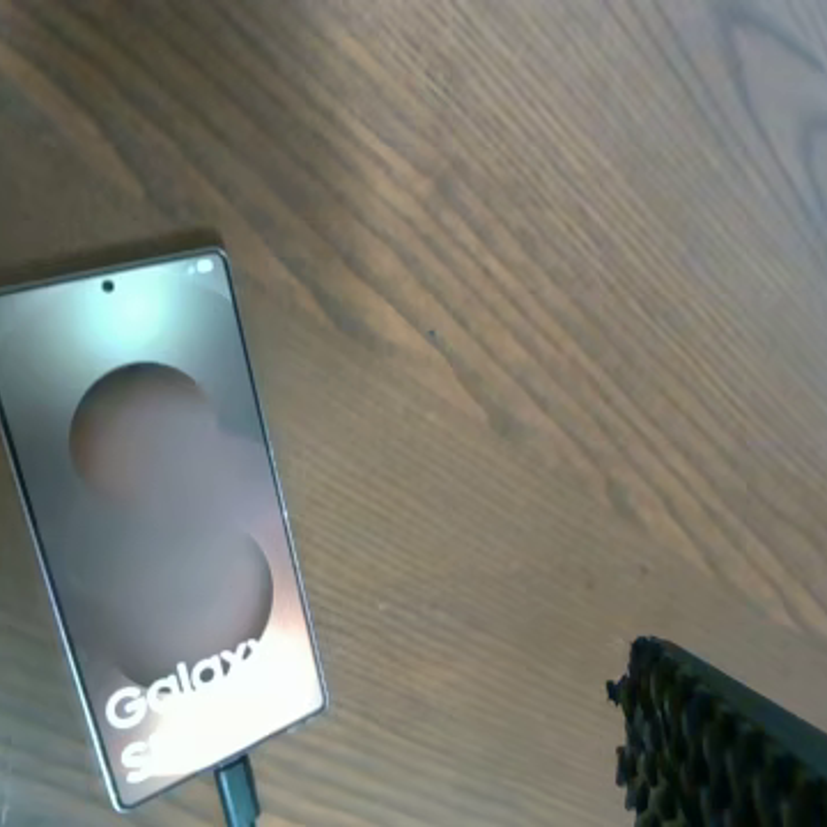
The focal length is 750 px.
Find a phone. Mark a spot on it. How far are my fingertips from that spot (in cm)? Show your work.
Where the fingertips would meet: pixel (303, 678), depth: about 9.5 cm
Phone: pixel (113, 357), depth: about 21.7 cm
Forward = object depth - fingertip depth = 21.7 - 9.5 = 12.2 cm
Right of the fingertips: about -5.6 cm
Down from the fingertips: about -5.0 cm
Distance = sqrt(forward^2 + right^2 + down^2) = sqrt(12.2^2 + (-5.6)^2 + (-5.0)^2) = 14.3 cm
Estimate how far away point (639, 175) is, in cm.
34.4
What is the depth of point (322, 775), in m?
0.273
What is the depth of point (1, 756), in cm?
21.6
